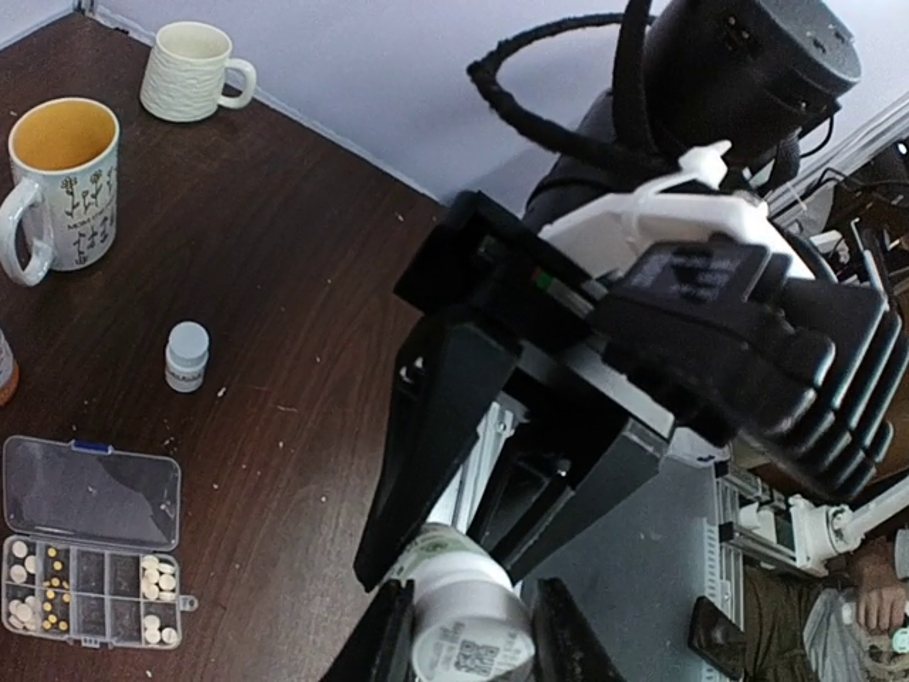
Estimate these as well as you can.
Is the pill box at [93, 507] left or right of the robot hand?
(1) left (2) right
(1) left
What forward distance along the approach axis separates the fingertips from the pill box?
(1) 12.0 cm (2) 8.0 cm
(1) 12.0 cm
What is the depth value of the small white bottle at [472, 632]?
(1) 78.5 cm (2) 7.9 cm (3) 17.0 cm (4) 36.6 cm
(2) 7.9 cm
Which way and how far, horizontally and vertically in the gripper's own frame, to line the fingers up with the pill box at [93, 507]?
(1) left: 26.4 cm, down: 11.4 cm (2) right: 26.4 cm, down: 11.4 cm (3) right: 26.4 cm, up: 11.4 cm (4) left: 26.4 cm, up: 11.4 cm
(1) left: 26.4 cm, down: 11.4 cm
